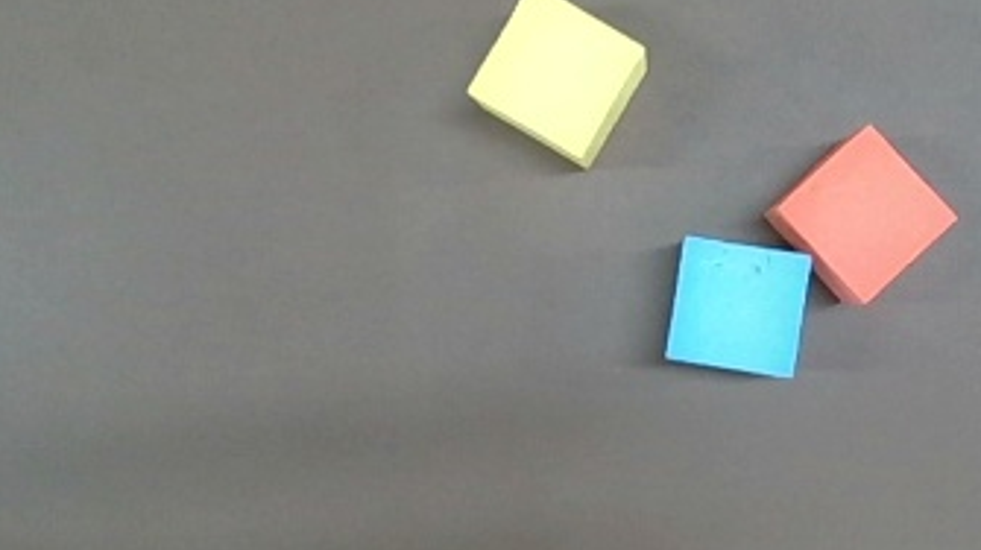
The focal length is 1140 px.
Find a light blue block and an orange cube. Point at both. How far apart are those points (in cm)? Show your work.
Light blue block: pixel (736, 317), depth ≈ 53.2 cm
Orange cube: pixel (868, 215), depth ≈ 52.7 cm
Offset in the image plane ≈ 7.7 cm
Depth offset = 53.2 - 52.7 = 0.5 cm
Total distance = √(offset in the image plane² + depth offset²) = √(7.7² + 0.5²) = 7.7 cm
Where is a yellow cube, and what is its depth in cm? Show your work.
Pixel: (560, 74)
Edges: (500, 39), (620, 111)
Size in pixels = √((620 - 500)² + (111 - 39)²) = 140 px
Physical size ≈ 6.5 cm
Distance from the camera = focal length · physical size / size in pixels = 1140 · 6.5 / 140 = 52.9 cm
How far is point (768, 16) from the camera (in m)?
0.579
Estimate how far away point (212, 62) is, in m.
0.586
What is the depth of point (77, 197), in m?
0.592
